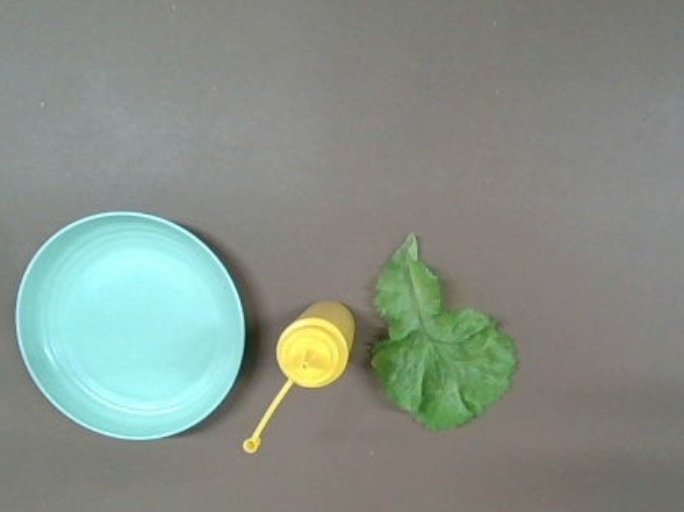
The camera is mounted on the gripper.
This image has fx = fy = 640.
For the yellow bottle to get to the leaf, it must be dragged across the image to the right.
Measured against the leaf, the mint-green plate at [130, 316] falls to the left in the image.
